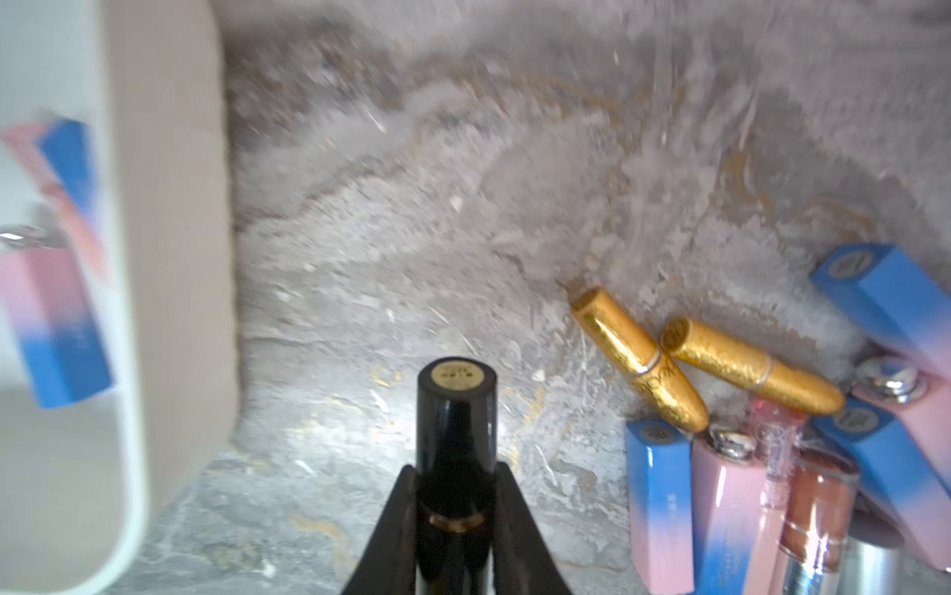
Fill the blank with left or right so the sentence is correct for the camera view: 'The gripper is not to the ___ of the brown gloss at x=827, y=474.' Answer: Right.
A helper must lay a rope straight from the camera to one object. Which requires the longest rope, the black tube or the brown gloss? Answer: The brown gloss.
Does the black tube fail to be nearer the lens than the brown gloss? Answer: No.
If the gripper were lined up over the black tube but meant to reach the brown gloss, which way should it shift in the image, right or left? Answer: Right.
